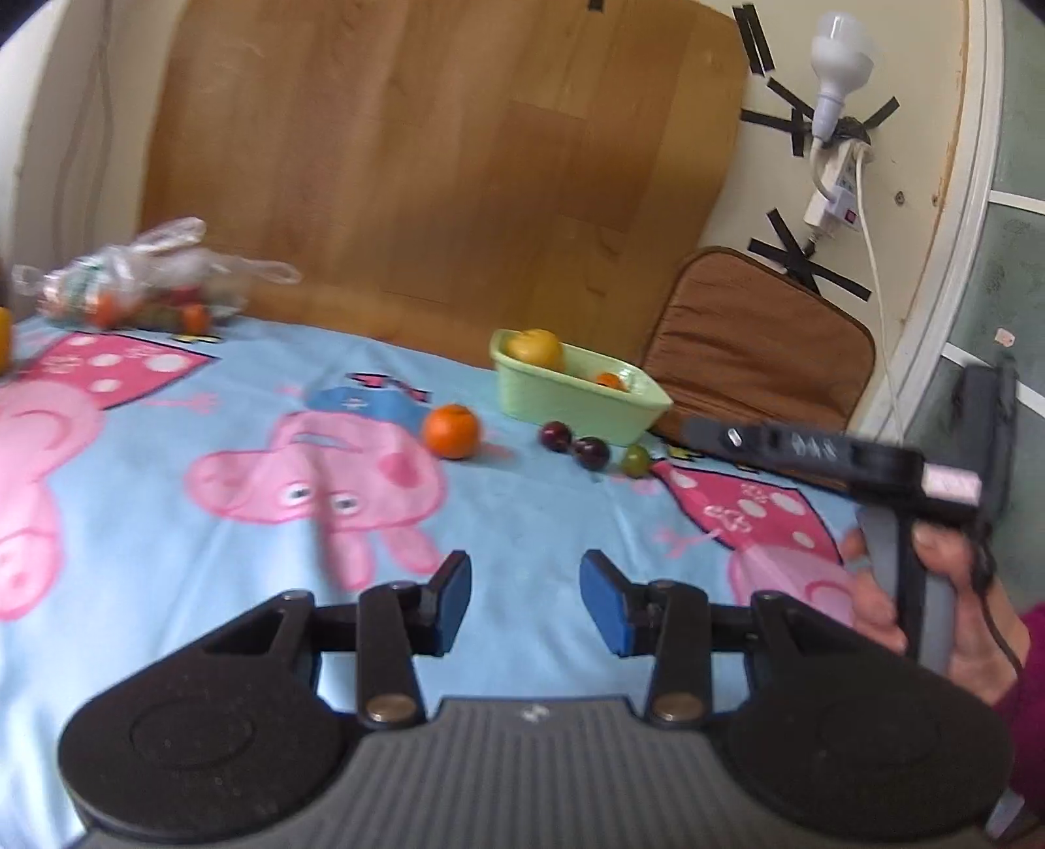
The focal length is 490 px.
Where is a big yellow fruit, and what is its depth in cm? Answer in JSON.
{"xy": [536, 347], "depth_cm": 50.1}
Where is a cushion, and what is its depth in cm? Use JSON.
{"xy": [757, 340], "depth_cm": 59.3}
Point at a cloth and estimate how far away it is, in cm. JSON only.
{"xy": [195, 588], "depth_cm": 17.5}
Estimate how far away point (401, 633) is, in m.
0.083
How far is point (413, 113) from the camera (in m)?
0.448
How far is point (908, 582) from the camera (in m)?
0.179
